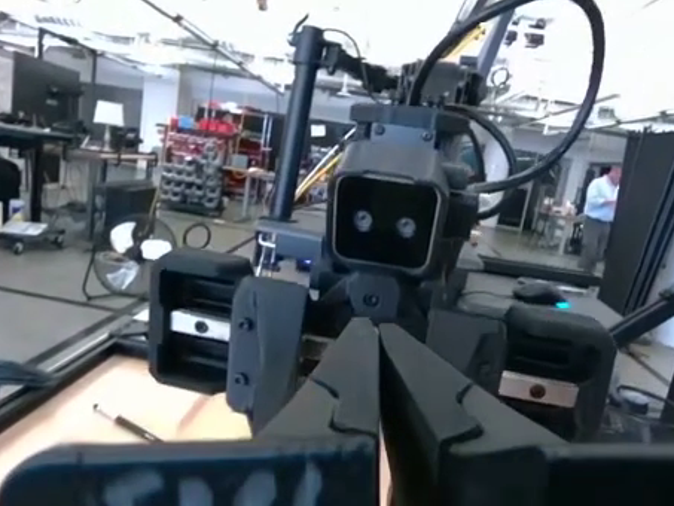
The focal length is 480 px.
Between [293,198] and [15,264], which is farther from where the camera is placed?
[15,264]

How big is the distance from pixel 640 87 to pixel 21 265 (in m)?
5.325

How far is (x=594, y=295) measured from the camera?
3.689 ft

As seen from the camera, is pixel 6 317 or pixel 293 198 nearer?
pixel 293 198

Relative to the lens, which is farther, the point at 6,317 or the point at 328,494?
the point at 6,317

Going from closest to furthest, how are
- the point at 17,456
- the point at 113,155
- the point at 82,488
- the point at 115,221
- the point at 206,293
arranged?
the point at 82,488
the point at 206,293
the point at 17,456
the point at 115,221
the point at 113,155

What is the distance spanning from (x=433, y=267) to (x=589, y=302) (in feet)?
3.258

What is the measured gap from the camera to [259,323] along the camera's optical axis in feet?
0.607

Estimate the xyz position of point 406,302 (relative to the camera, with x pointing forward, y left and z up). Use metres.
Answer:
(0.203, -0.029, -0.021)

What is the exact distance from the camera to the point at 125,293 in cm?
299.2

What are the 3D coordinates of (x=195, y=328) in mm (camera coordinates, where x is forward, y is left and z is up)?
(207, 61, -32)

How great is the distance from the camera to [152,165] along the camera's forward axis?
4938 millimetres

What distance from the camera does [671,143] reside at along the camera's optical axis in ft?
11.089

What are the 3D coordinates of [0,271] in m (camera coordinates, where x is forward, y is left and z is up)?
(3.235, 2.279, -0.126)

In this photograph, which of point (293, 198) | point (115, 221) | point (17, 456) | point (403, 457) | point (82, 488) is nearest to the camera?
point (82, 488)

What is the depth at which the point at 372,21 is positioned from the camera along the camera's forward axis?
182.85 inches

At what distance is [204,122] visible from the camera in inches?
195.64

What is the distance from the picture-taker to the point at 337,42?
957mm

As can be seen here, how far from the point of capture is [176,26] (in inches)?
192.40

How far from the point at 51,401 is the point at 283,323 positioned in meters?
0.452

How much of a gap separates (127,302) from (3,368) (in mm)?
2757

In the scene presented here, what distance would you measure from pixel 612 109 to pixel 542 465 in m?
5.364

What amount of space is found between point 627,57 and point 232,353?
534.4 centimetres
